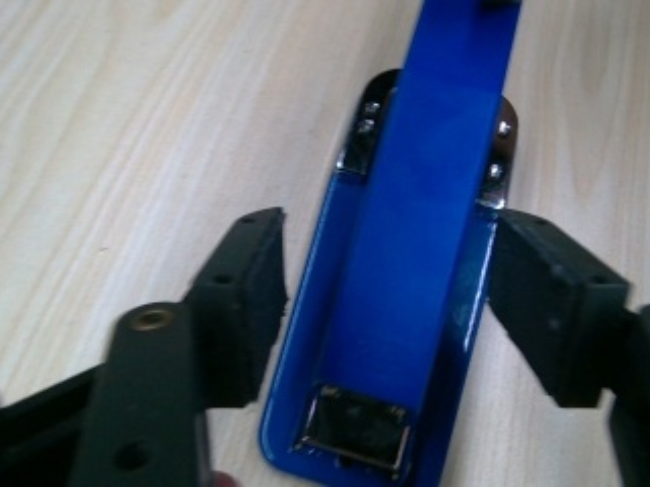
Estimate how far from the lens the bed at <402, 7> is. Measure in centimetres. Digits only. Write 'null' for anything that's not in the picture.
null
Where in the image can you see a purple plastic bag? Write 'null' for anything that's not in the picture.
null
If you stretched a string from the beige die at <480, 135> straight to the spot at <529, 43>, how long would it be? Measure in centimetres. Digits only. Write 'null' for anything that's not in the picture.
null
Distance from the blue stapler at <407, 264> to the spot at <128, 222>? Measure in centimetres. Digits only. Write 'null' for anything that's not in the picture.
9.8
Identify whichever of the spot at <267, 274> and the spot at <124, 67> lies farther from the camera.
spot at <124, 67>
